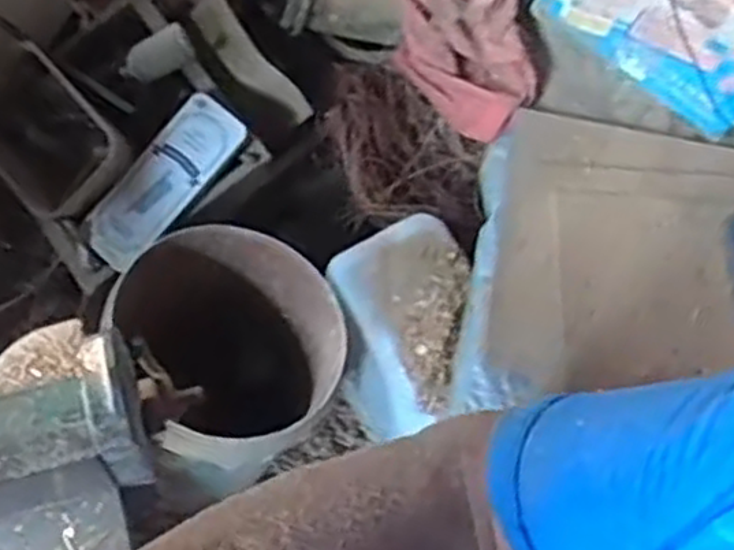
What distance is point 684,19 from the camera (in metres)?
1.181

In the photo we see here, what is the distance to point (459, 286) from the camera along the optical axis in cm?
120.9

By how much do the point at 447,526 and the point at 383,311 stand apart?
2.580 ft

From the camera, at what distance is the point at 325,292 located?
47.40 inches

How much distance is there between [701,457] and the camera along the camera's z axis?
0.308 metres

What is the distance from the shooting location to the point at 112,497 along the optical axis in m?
0.615

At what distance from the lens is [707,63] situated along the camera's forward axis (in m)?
1.167

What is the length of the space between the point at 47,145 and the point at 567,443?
3.310 feet

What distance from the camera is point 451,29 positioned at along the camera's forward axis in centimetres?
125.3

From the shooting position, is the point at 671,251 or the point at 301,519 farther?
the point at 671,251

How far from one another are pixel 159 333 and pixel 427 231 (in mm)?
378

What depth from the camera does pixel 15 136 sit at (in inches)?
47.91

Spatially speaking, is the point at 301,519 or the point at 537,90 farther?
the point at 537,90

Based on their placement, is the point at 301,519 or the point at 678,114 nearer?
the point at 301,519

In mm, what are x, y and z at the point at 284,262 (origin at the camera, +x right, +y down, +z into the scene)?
(-116, -18, 1232)

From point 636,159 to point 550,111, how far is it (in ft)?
0.403

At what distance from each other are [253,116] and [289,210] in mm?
150

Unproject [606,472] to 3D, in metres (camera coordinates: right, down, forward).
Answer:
(0.083, 0.070, 0.338)

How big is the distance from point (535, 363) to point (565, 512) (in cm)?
77.9

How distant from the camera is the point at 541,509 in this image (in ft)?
1.183

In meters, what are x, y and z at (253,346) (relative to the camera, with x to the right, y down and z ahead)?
(-0.161, 0.099, 1.243)
